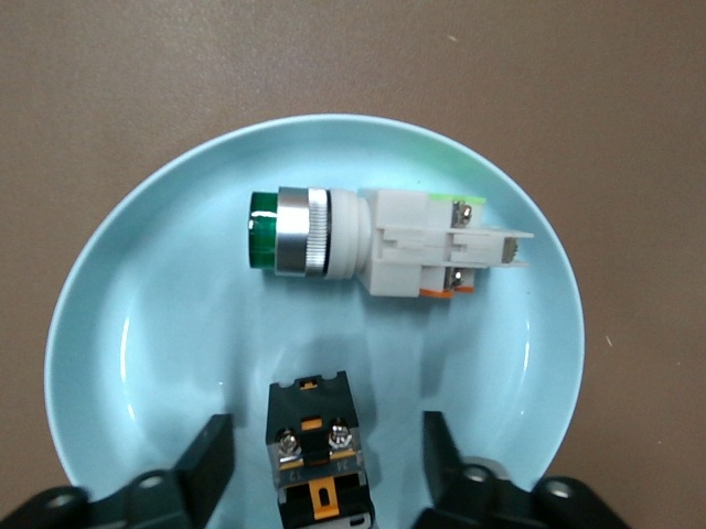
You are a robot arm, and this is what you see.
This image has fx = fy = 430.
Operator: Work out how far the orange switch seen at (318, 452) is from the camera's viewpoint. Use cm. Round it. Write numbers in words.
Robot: thirteen centimetres
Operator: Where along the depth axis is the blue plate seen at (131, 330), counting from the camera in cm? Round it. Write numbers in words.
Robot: fourteen centimetres
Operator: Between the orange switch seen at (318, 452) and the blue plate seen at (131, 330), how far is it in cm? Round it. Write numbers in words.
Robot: seven centimetres
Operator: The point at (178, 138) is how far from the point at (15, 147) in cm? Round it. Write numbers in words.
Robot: five centimetres
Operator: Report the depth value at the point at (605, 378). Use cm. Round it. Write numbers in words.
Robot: nineteen centimetres
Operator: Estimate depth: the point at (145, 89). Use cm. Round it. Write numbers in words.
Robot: thirteen centimetres
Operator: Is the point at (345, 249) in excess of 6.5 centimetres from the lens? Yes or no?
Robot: yes
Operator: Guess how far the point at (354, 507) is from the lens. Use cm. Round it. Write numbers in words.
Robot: thirteen centimetres
